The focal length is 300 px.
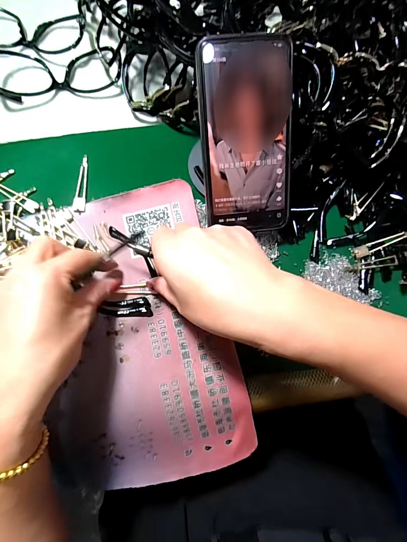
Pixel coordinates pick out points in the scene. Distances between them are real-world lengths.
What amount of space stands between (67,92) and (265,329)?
0.351 m

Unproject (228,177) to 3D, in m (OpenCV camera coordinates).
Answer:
(0.023, -0.085, 0.272)

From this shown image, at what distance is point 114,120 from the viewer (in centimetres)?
34.2

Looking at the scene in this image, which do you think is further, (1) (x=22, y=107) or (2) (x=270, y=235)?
(1) (x=22, y=107)

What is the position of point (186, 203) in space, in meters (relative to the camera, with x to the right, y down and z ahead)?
(-0.017, -0.070, 0.310)

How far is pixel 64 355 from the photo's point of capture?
0.205 meters

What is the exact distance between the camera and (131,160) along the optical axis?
0.338m

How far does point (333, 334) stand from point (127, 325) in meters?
0.184

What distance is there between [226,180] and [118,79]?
19.5 cm

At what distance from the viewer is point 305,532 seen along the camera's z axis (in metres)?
0.302

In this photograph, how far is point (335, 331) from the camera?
0.590 ft

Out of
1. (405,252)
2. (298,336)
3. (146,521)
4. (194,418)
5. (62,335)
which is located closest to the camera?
(298,336)

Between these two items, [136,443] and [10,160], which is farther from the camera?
[10,160]

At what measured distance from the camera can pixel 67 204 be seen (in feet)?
1.016

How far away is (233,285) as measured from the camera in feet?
0.633

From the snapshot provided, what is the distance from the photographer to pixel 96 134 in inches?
13.20

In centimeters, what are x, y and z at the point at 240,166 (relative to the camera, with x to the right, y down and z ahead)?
(3.3, -9.3, 26.9)

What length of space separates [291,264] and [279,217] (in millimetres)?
51

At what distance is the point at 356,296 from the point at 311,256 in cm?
5.8

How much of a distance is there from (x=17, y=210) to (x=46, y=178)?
0.151 feet

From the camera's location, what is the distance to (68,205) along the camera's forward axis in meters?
0.310

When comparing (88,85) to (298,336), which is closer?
(298,336)

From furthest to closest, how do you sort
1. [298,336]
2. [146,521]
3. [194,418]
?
[146,521] → [194,418] → [298,336]
